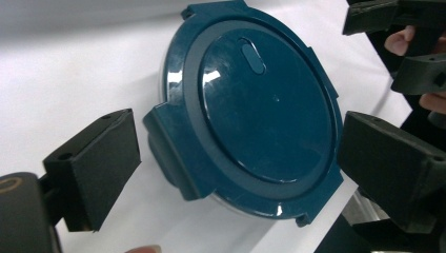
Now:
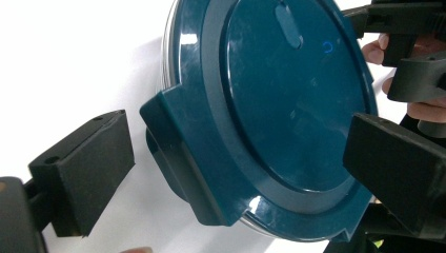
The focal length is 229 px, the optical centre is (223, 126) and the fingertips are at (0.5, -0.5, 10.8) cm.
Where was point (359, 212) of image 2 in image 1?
[320, 201]
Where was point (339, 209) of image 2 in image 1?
[301, 197]
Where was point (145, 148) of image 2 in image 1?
[149, 150]
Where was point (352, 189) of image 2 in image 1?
[316, 184]
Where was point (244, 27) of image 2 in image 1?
[216, 62]
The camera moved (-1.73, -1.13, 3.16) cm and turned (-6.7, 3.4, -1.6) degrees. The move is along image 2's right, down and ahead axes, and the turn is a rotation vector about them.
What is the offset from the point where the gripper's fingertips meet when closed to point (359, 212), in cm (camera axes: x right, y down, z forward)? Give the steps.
In image 1: (320, 201)
Lens distortion: small
Corrected for the turn = (320, 201) rotated by (6.7, -3.4, 1.6) degrees = (300, 173)
Disparity in x = 300 - 359 = -59 px
Pixels from centre = 300 - 223 = 77 px
Depth = (focal length * move right - pixels from centre * move ahead) / disparity = (229 * (-1.73) - 77 * 3.16) / (-59) = (-396.17 - 243.32) / (-59) = -639.49 / (-59) = 10.8 cm
Right of the camera = (x - centre x) * depth / focal length = (359 - 223) * 10.8 / 229 = 6.4 cm
Down from the camera = (y - centre y) * depth / focal length = (212 - 126) * 10.8 / 229 = 4.1 cm
Offset = (right, down, depth) - fingertips = (6.4, 4.1, 10.8) - (0.5, -0.5, 10.8) = (5.9, 4.6, 0.0) cm
Between the fingers? no
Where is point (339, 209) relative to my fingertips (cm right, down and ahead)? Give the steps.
In image 1: (301, 197)
Lens distortion: small
Corrected for the turn = (301, 197) rotated by (6.7, -3.4, 1.6) degrees = (283, 169)
Disparity in x = 283 - 339 = -56 px
Pixels from centre = 283 - 223 = 60 px
Depth = (focal length * move right - pixels from centre * move ahead) / disparity = (229 * (-1.73) - 60 * 3.16) / (-56) = (-396.17 - 189.6) / (-56) = -585.77 / (-56) = 10.5 cm
Right of the camera = (x - centre x) * depth / focal length = (339 - 223) * 10.5 / 229 = 5.3 cm
Down from the camera = (y - centre y) * depth / focal length = (209 - 126) * 10.5 / 229 = 3.8 cm
Offset = (right, down, depth) - fingertips = (5.3, 3.8, 10.5) - (0.5, -0.5, 10.8) = (4.8, 4.3, -0.3) cm
Between the fingers? no
